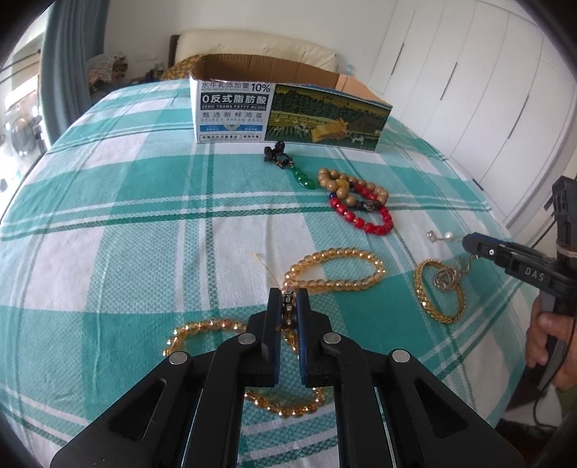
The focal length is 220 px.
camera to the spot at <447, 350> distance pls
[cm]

11.9 cm.

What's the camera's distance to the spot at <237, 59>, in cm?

27.4 cm.

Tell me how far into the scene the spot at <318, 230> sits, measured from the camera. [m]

0.169 m.

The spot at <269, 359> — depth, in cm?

6.6 cm.

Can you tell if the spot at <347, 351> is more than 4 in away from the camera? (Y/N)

N.

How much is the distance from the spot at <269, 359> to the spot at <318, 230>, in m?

0.116 m.

